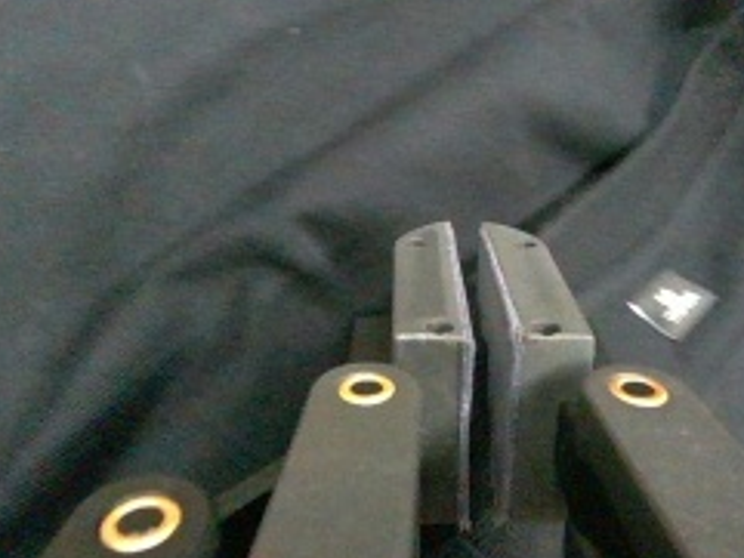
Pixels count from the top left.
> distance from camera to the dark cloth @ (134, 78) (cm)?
16.1 cm
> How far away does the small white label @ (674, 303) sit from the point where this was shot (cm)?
17.3 cm
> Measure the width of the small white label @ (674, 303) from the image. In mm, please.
16 mm
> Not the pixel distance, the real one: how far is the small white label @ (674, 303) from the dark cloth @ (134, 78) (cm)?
14.6 cm
